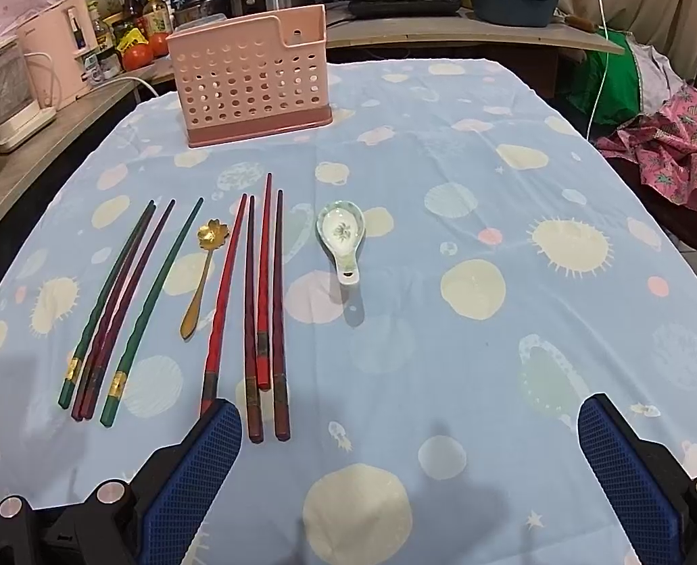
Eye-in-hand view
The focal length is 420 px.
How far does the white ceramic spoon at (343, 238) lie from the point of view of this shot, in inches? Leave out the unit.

12.7

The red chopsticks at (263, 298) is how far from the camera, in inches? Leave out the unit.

11.3

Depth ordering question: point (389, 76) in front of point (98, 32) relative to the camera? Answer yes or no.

Yes

